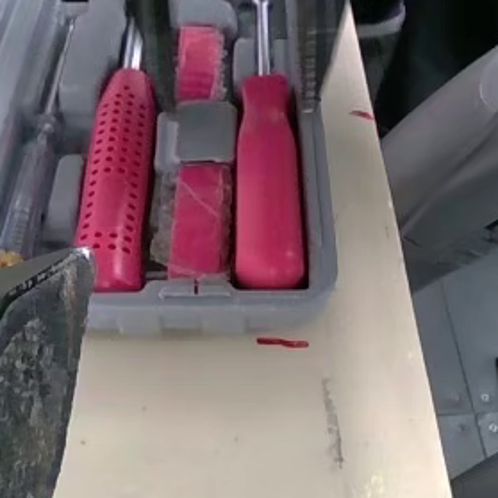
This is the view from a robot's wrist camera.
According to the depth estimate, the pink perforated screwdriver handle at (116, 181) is 22.9 cm from the camera.
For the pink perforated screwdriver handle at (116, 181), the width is 2.1 cm.
